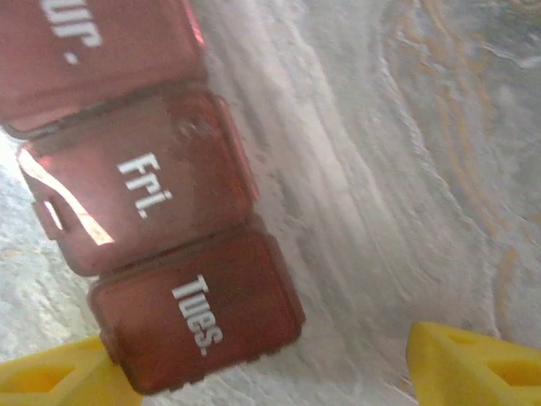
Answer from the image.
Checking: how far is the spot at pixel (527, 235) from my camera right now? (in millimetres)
Roughly 98 millimetres.
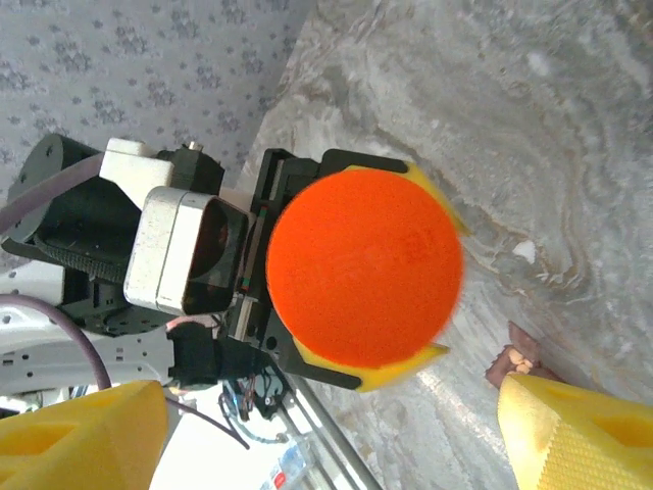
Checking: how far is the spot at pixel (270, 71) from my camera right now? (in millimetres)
Roughly 753 millimetres.
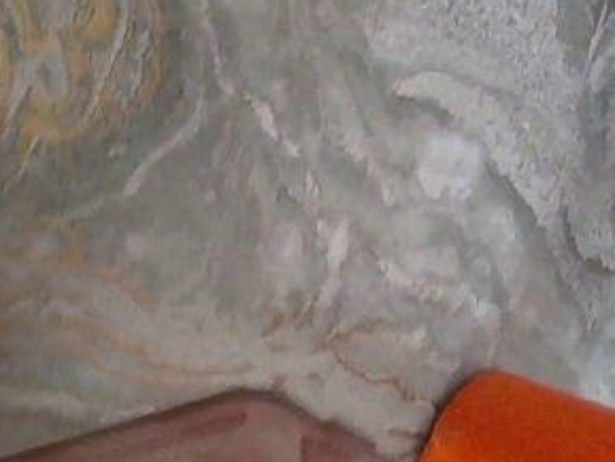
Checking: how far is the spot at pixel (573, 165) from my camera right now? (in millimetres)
Roughly 222 millimetres.
